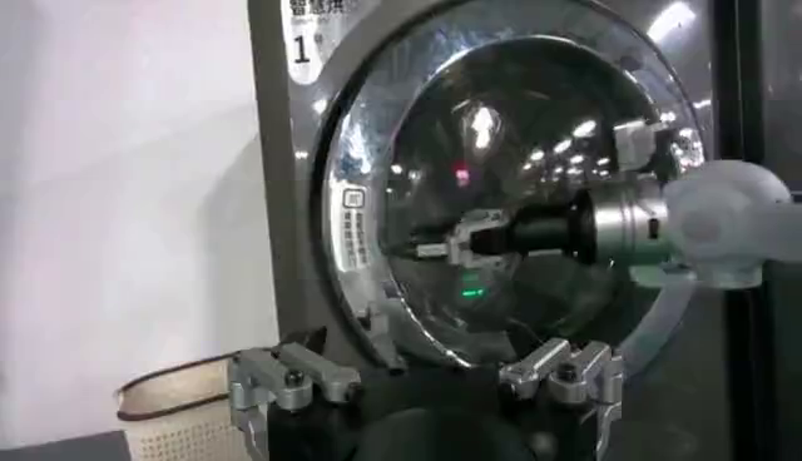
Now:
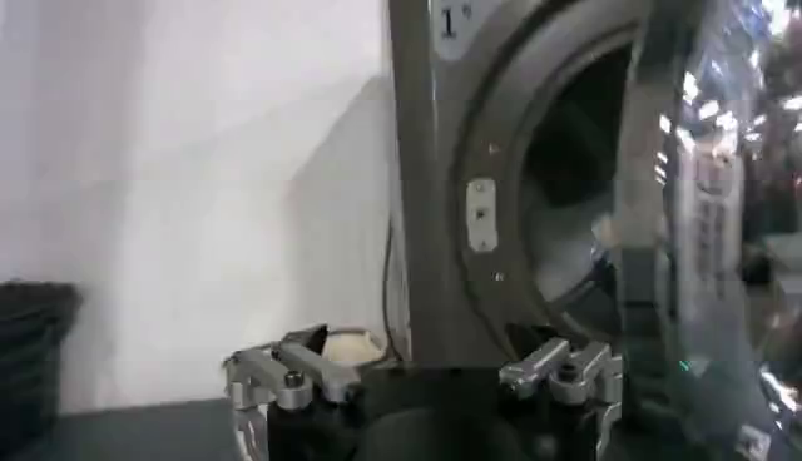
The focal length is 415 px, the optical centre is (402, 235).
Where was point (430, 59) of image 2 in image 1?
[286, 82]
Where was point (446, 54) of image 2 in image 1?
[300, 78]
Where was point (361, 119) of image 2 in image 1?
hidden
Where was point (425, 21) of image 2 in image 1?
[280, 48]
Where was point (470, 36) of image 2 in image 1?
[322, 61]
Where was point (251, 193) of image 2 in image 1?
[162, 212]
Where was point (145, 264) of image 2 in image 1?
[44, 289]
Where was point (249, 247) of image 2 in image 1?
[161, 267]
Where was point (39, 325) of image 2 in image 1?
out of view
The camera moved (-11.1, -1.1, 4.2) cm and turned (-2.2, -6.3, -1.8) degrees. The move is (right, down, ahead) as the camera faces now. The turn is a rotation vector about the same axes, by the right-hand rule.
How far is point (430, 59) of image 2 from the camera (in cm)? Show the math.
Match in image 1: (286, 82)
Lens distortion: small
Corrected for the turn = (286, 82) rotated by (2.2, 6.3, 1.8) degrees = (338, 65)
Shift in x = 338 − 430 = -92 px
Pixels from centre = 338 − 402 = -64 px
Depth = (focal length × move right − pixels from centre × move ahead) / shift = (415 × (-11.1) − (-64) × 4.2) / (-92) = (-4606.5 − (-268.8)) / (-92) = -4337.7 / (-92) = 47.1 cm
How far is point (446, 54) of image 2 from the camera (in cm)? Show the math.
Match in image 1: (300, 78)
Lens distortion: small
Corrected for the turn = (300, 78) rotated by (2.2, 6.3, 1.8) degrees = (351, 60)
Shift in x = 351 − 446 = -95 px
Pixels from centre = 351 − 402 = -51 px
Depth = (focal length × move right − pixels from centre × move ahead) / shift = (415 × (-11.1) − (-51) × 4.2) / (-95) = (-4606.5 − (-214.2)) / (-95) = -4392.3 / (-95) = 46.2 cm
